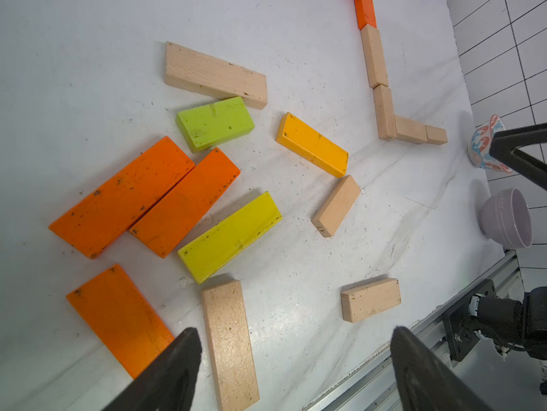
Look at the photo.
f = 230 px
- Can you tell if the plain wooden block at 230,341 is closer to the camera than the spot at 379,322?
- Yes
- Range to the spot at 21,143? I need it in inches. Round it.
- 6 in
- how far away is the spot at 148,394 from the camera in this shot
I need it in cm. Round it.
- 7 cm
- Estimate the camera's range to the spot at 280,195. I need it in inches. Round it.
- 9 in
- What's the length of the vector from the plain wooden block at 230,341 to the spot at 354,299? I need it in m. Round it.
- 0.14 m
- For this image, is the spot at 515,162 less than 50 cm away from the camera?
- Yes
